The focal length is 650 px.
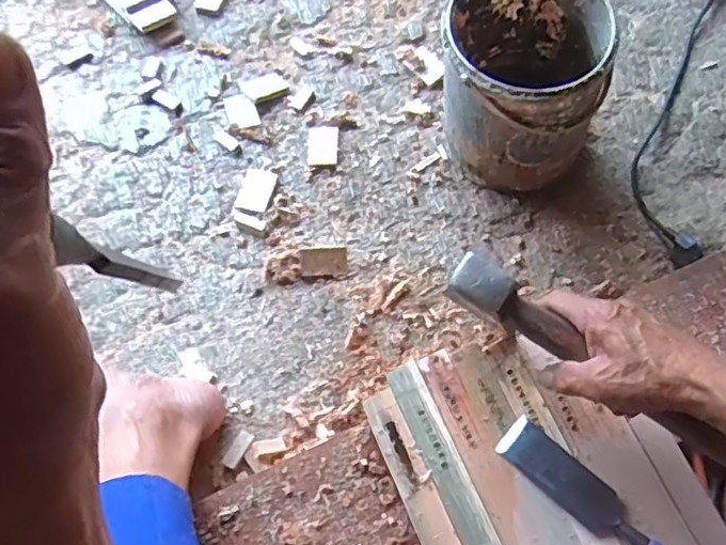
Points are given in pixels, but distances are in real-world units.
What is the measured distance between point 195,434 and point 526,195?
1.510 ft

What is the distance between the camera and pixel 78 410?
19.2 cm

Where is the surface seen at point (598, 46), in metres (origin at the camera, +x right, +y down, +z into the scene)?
(0.257, -0.245, 0.688)

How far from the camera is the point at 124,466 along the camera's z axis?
0.553m

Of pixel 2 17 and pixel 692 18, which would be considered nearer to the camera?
pixel 692 18

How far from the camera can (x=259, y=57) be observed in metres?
0.908

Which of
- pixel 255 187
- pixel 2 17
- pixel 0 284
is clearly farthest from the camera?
pixel 2 17

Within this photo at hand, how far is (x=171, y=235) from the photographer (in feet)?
2.633

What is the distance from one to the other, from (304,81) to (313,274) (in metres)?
0.286

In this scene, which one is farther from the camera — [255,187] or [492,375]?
[255,187]

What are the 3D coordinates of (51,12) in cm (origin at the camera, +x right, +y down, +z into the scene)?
(-41.8, -35.2, 95.2)

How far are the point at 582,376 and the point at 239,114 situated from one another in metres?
0.585

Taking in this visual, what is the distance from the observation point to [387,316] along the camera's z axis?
2.394 feet

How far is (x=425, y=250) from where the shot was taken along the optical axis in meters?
0.762

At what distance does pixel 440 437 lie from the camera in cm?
53.9

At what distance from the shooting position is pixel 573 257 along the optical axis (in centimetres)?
73.8

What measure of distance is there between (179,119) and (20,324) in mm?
737

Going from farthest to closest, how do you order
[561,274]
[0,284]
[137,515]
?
[561,274]
[137,515]
[0,284]

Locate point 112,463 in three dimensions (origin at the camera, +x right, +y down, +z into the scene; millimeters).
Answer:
(-203, 157, 552)

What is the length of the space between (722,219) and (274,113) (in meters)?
0.576

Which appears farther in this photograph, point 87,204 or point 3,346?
point 87,204

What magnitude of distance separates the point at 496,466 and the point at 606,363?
5.68 inches

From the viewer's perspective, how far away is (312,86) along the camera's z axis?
0.874 m
